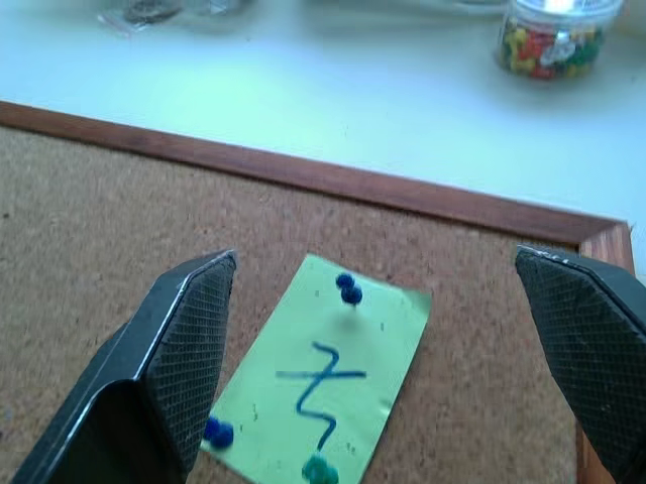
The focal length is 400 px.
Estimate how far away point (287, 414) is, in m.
0.119
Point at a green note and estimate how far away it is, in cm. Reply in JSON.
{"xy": [373, 337], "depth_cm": 13.2}
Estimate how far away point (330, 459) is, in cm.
11.0
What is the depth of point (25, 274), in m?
0.160
